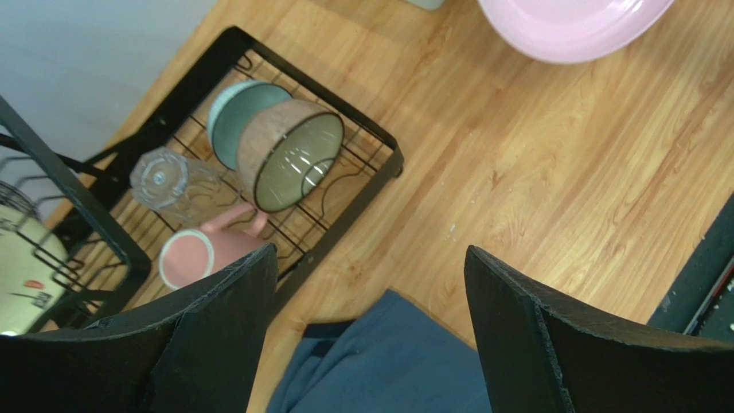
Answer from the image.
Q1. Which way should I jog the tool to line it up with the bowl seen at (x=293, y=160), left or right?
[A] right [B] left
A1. B

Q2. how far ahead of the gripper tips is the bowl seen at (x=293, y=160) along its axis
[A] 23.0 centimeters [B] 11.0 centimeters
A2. A

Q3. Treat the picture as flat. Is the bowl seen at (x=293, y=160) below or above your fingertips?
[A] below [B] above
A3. B

